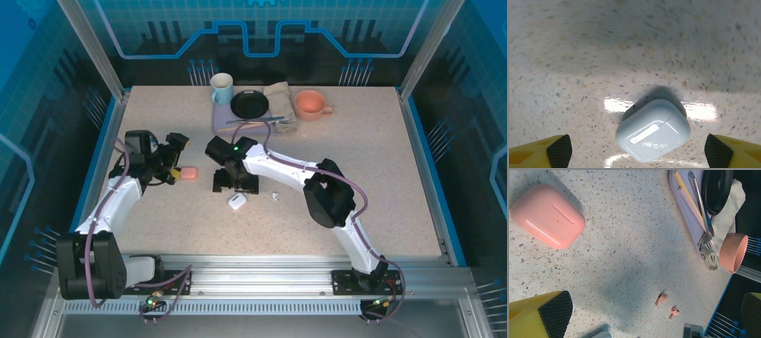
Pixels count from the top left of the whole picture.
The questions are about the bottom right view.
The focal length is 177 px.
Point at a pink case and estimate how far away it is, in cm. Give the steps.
Pixel: (547, 215)
Edge pixels: (533, 235), (565, 196)
Span in pixels = √((565 − 533)² + (235 − 196)²) = 50 px
Physical span ≈ 4.3 cm
Depth = focal length × physical span / span in pixels = 177 × 4.3 / 50 = 15.2 cm
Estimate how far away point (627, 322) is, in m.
0.314
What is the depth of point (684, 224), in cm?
37.5
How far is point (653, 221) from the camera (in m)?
0.293
